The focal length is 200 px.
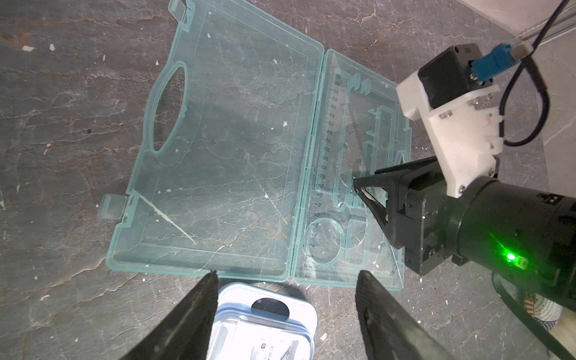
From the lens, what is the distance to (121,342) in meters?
0.16

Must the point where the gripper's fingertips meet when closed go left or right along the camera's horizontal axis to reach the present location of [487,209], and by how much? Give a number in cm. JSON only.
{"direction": "right", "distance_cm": 12.9}

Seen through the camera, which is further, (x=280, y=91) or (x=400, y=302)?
(x=400, y=302)

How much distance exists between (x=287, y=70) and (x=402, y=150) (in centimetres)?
19.2

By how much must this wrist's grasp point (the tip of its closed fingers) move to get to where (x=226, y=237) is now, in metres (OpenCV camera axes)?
(-0.058, 0.007, 0.097)

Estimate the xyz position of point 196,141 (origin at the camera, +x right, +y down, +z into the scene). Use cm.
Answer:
(-8.8, -2.9, 19.3)

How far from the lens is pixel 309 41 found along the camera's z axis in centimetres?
25.5

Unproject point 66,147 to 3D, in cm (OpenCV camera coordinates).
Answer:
(-17.5, -1.9, 15.9)

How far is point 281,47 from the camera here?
0.24m

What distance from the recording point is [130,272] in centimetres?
16.4

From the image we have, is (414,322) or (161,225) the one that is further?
(161,225)

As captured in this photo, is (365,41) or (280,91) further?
(365,41)

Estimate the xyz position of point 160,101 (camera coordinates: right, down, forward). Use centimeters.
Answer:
(-11.8, -6.2, 18.7)

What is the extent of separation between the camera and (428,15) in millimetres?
354

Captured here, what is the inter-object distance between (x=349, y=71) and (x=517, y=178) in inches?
16.16

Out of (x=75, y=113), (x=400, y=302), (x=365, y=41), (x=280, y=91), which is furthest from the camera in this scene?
(x=365, y=41)

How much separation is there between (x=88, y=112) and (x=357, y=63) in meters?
0.30

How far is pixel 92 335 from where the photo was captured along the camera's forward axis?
151mm

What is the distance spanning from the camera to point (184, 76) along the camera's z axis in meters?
0.20

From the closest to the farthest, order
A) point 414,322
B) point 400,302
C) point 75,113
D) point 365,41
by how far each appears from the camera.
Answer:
point 414,322, point 75,113, point 400,302, point 365,41

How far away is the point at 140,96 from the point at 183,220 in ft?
0.36

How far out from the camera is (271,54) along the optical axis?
234 millimetres

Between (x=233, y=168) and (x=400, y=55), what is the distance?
1.010 feet

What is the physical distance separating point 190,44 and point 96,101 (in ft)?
0.32

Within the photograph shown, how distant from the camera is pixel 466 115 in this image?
0.14 m

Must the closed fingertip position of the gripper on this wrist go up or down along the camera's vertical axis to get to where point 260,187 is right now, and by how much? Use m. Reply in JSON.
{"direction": "up", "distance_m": 0.037}

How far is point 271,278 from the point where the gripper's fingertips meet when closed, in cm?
11.9
